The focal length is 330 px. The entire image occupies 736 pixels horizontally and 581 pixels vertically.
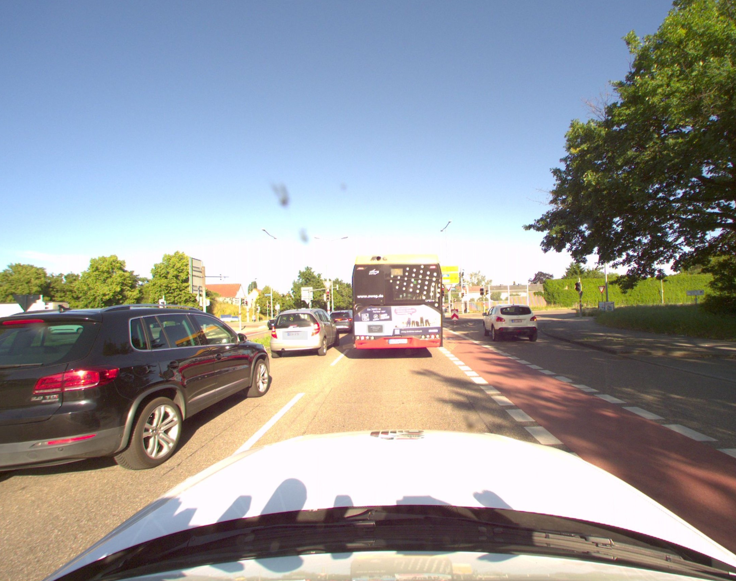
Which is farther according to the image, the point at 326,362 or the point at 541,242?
the point at 541,242

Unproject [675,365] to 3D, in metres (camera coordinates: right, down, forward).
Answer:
(7.40, 1.78, 7.22)

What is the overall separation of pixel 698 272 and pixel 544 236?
28.0ft

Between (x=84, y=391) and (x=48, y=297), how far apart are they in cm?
7894

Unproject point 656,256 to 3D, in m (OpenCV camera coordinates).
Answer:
(13.90, -1.62, 14.74)

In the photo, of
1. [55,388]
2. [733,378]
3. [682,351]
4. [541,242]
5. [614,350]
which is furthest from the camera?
[541,242]

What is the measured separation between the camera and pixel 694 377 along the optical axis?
6.13 metres

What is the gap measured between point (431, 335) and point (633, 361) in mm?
5274

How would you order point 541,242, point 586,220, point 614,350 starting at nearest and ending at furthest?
point 614,350 < point 586,220 < point 541,242

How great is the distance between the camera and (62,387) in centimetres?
293

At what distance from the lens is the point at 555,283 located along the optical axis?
62227mm

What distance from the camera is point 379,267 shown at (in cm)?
920

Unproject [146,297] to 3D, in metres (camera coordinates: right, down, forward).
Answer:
(-40.94, 1.43, 64.94)

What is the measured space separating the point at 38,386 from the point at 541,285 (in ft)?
233

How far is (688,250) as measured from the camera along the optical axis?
1414 cm

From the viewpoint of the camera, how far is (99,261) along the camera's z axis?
5977cm

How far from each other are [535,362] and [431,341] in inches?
111

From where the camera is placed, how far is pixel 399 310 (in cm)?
933

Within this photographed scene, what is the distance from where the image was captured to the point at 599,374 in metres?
6.64

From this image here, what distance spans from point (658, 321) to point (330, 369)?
1398cm

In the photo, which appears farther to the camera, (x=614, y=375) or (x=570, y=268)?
(x=570, y=268)

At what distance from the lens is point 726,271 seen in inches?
572

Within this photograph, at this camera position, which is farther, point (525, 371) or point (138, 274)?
point (138, 274)
